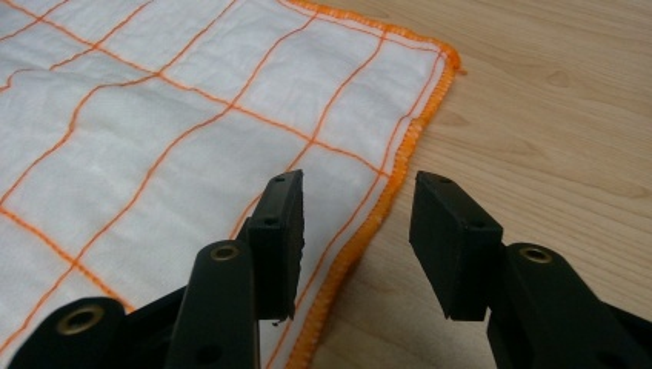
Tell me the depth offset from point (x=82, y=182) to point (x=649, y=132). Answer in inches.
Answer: Approximately 1 in
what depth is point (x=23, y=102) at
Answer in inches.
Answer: Approximately 6 in
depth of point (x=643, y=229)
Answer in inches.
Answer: Approximately 5 in
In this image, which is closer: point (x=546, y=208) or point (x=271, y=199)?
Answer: Point (x=271, y=199)
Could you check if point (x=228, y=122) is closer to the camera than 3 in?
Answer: No
